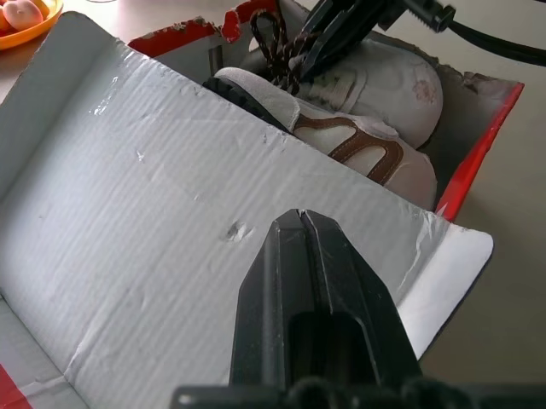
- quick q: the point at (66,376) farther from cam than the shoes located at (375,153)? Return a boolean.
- False
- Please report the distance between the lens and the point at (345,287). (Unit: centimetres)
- Looks like 6.3 cm.
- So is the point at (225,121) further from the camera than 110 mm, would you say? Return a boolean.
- True
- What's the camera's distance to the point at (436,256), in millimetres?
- I'd estimate 110 mm.
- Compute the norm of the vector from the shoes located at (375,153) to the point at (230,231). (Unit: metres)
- Around 0.096 m.
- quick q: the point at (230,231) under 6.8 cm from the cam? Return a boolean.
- False
